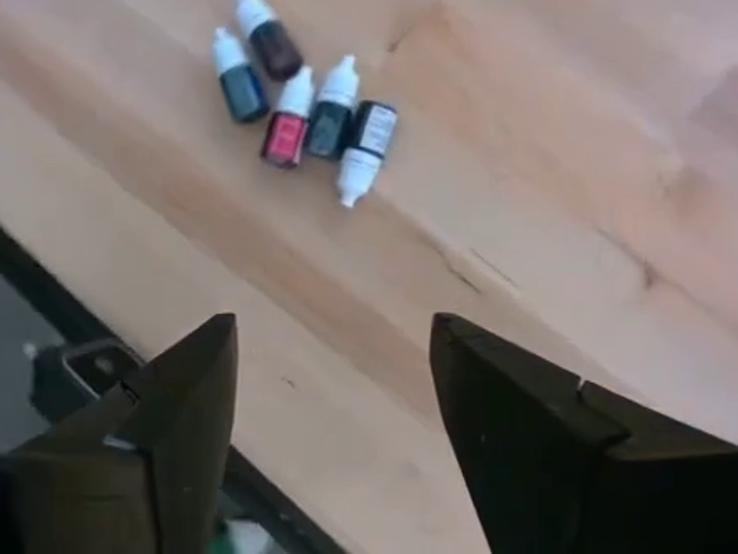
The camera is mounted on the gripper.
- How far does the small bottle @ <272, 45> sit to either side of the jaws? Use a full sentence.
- To be in line with the small bottle @ <272, 45>, the fingertips should slide 0.8 inches left.
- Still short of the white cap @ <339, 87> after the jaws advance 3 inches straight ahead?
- yes
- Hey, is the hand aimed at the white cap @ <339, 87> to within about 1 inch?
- no
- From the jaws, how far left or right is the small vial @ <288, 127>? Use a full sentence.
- With respect to the gripper tips, the lateral displacement of the small vial @ <288, 127> is 0.5 inches left.
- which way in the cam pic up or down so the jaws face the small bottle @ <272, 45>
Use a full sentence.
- In image space, the end effector points at the small bottle @ <272, 45> after moving up.
